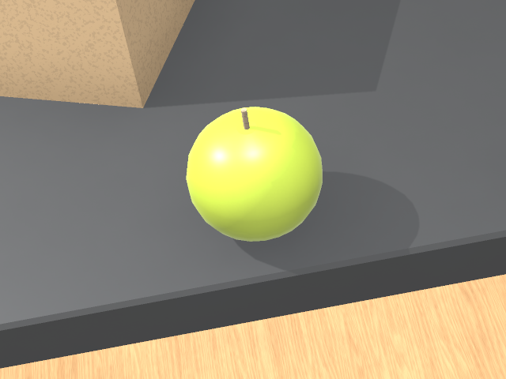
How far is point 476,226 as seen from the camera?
0.484 meters

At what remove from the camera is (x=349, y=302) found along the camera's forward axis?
49.7cm

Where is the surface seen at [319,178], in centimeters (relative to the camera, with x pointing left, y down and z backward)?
(-2.9, -0.5, -47.3)

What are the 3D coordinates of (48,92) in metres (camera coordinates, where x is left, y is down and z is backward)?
(0.108, -0.051, -0.579)

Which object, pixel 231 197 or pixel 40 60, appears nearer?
pixel 231 197

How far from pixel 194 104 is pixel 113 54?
50 millimetres

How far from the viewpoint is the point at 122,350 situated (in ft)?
4.257

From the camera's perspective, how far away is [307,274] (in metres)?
0.480

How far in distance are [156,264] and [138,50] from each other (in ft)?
0.405

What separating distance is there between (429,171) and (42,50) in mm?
205

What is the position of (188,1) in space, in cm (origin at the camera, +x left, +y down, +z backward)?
(3.7, -10.7, -62.1)

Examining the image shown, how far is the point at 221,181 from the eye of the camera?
45.8cm

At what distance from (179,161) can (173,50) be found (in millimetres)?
90

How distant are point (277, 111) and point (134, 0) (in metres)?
0.113

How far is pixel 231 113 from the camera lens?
47.8 centimetres

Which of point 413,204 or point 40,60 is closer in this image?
point 413,204

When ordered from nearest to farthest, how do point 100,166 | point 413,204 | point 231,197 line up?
point 231,197
point 413,204
point 100,166

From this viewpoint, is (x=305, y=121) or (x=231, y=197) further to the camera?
(x=305, y=121)

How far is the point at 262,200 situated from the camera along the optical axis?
0.457 metres

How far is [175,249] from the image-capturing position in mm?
496

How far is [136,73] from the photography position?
1.822 ft

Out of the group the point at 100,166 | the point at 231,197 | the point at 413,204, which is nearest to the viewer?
the point at 231,197

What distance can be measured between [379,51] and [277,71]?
0.055m
